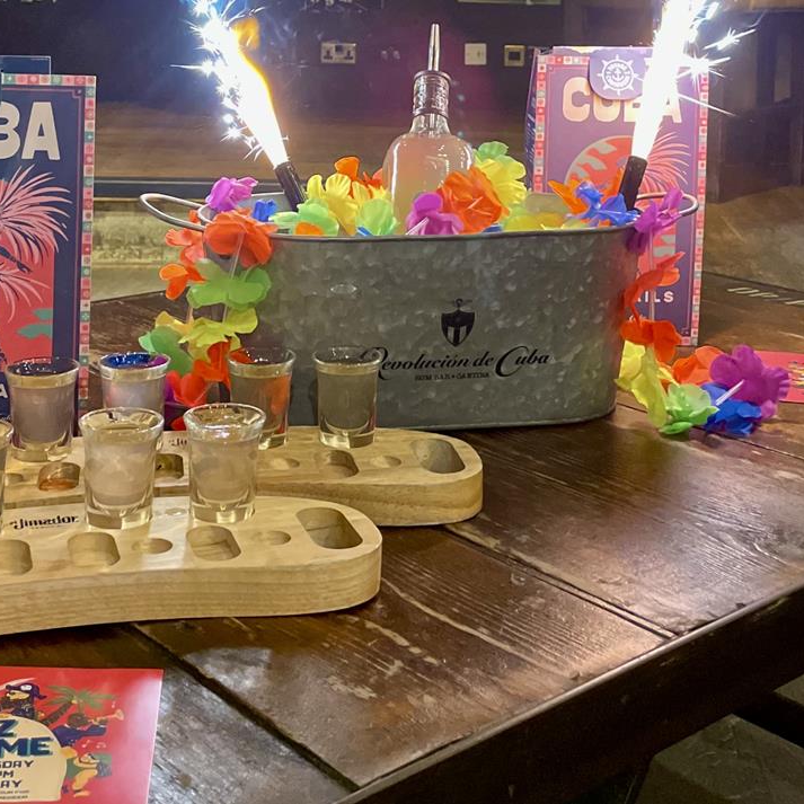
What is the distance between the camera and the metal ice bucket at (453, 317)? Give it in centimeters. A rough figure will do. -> 123 centimeters
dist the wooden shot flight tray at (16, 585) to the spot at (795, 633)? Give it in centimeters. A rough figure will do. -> 40 centimeters
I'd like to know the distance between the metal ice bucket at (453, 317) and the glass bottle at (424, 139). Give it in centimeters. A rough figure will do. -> 16 centimeters
